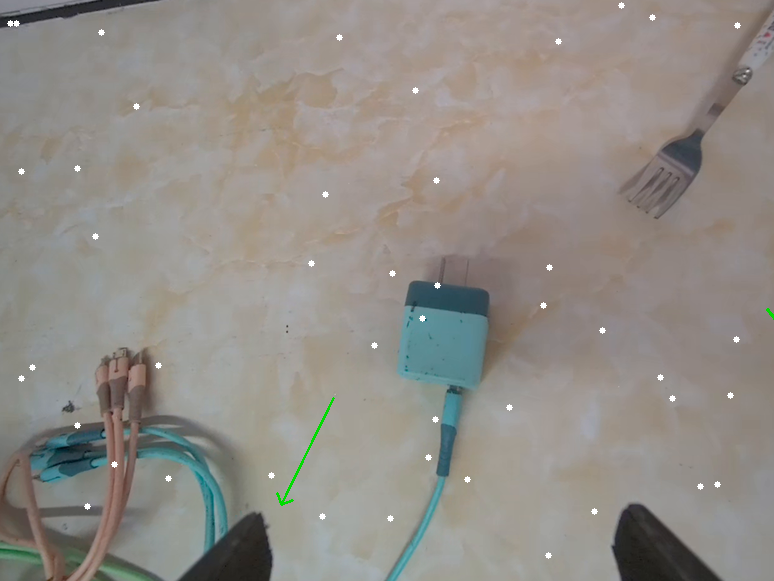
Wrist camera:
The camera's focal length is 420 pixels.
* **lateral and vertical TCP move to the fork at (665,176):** right 127 mm and up 35 mm
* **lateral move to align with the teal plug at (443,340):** right 3 mm
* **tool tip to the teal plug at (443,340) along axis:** 107 mm
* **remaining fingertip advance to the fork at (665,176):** 173 mm
